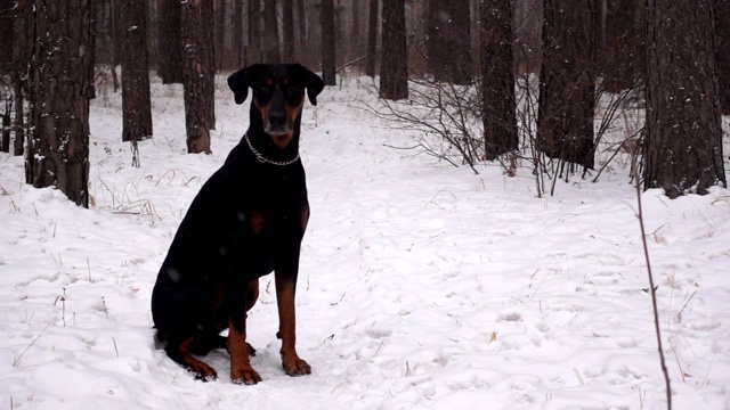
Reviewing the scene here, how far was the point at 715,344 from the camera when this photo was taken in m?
3.57

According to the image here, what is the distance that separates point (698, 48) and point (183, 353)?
18.2ft

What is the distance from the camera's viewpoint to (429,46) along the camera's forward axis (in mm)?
17031

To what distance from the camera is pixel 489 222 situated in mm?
7051

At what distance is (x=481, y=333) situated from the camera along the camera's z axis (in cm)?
418

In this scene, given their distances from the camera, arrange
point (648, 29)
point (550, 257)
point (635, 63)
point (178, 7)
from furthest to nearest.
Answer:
point (178, 7) > point (635, 63) > point (648, 29) > point (550, 257)

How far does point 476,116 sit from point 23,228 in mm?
6195

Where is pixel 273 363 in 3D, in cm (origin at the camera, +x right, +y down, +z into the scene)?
(-61, 106, 438)

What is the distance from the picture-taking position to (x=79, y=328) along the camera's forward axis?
13.2 feet

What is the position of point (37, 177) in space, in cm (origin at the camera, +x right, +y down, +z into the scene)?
(-327, -28, 654)

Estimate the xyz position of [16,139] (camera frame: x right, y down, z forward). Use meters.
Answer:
(-5.78, -1.09, 10.88)

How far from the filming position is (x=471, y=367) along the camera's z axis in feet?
11.9

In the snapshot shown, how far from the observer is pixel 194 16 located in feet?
40.4

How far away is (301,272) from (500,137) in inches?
175

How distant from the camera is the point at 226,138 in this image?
49.6 ft

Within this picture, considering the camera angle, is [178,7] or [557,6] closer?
[557,6]

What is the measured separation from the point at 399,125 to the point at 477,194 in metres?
7.21

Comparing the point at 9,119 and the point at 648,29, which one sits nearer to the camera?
the point at 648,29

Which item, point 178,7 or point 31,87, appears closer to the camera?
point 31,87

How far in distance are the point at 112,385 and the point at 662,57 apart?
5819 millimetres

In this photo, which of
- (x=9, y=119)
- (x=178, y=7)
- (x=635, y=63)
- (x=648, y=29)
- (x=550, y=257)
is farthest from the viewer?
(x=178, y=7)

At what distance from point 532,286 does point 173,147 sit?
10.2m

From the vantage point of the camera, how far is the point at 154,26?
3428 cm
